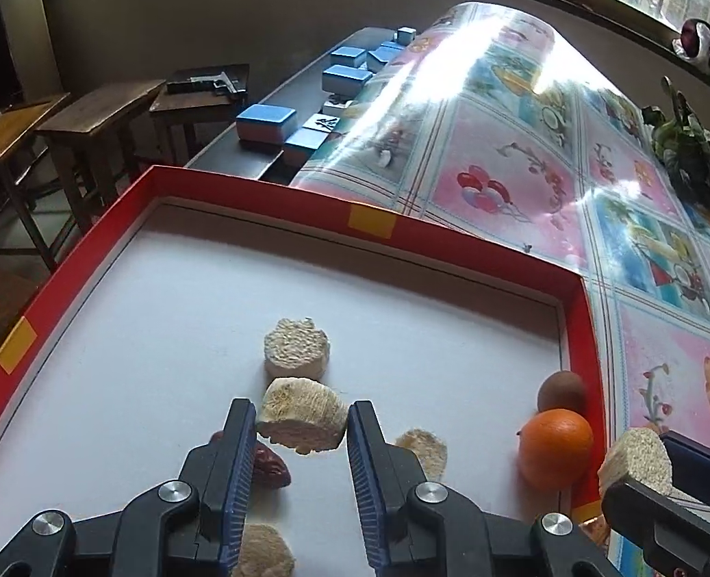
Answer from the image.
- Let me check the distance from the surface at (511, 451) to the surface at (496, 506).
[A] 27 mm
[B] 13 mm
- [A]
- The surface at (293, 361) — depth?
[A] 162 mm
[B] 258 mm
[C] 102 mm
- [A]
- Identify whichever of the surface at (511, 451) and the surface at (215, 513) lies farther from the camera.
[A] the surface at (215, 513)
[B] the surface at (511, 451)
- [B]
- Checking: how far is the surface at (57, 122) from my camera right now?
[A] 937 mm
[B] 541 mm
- [A]
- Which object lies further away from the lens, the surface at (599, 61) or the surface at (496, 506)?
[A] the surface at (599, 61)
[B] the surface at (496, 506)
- [A]
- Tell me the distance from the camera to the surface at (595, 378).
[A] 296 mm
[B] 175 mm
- [B]
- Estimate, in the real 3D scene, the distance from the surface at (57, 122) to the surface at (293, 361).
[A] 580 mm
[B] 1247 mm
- [B]
